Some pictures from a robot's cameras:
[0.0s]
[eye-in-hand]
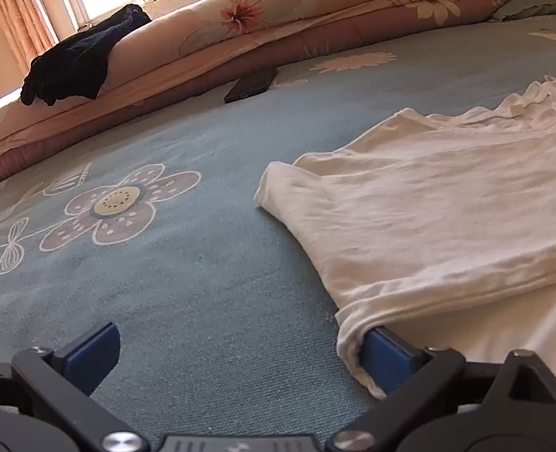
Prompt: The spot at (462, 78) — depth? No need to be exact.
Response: about 43 centimeters

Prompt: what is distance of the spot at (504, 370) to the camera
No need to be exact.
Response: about 8 centimeters

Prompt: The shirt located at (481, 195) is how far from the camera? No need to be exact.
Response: about 21 centimeters

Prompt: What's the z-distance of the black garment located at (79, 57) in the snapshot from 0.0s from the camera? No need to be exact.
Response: about 66 centimeters

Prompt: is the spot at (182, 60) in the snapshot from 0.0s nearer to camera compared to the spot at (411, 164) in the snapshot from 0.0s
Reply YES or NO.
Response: NO

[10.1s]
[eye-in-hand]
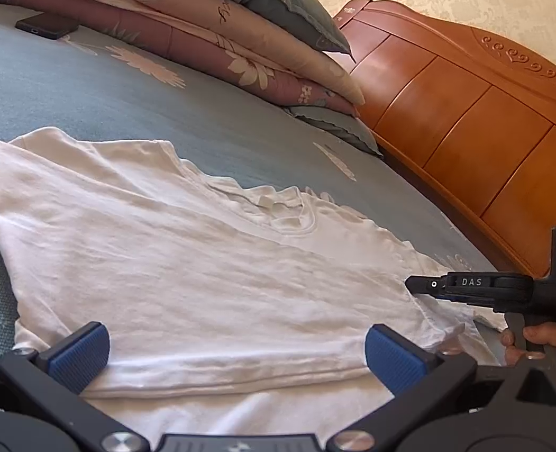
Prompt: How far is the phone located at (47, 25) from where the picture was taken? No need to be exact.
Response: about 49 centimeters

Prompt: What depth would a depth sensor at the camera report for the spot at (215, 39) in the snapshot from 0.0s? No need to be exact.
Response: about 76 centimeters

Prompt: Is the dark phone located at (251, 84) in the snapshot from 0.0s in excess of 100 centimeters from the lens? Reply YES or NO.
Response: NO

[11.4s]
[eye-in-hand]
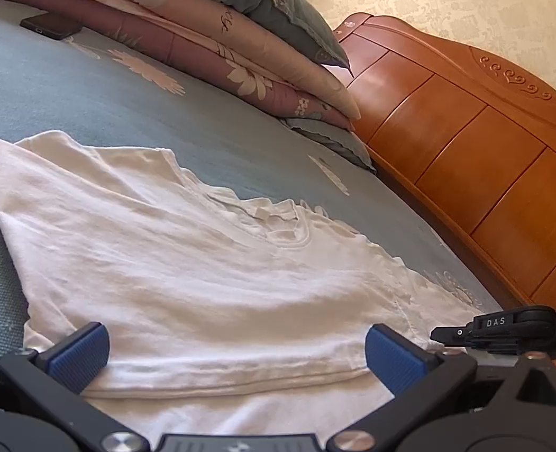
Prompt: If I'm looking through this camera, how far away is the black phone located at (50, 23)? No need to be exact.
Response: about 50 centimeters

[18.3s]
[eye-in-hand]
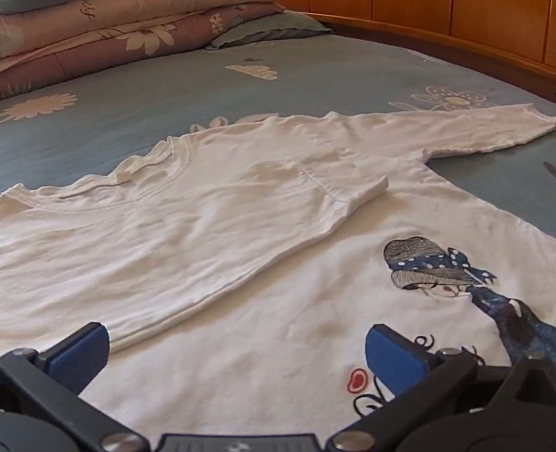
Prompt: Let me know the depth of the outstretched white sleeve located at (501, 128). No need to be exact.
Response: about 50 centimeters

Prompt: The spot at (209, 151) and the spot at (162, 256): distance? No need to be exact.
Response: about 17 centimeters

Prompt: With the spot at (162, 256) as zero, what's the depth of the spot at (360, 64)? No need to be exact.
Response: about 51 centimeters

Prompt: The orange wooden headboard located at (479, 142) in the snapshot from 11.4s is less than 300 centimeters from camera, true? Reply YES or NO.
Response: YES

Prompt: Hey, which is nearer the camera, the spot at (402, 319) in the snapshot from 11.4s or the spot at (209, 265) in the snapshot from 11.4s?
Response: the spot at (209, 265) in the snapshot from 11.4s

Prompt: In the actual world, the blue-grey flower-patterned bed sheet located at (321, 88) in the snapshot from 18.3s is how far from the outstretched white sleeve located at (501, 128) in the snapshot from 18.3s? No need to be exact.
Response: about 29 centimeters

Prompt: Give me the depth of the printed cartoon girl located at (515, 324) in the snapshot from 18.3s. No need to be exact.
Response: about 21 centimeters

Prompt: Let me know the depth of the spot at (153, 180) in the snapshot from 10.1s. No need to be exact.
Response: about 28 centimeters

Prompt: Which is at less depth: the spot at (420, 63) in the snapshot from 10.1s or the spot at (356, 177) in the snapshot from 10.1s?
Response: the spot at (356, 177) in the snapshot from 10.1s

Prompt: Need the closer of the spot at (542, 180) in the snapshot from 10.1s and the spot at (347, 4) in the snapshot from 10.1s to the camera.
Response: the spot at (542, 180) in the snapshot from 10.1s

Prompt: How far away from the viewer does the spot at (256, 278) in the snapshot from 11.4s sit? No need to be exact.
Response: about 28 centimeters

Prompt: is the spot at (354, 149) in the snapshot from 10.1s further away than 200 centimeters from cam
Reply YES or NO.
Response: NO

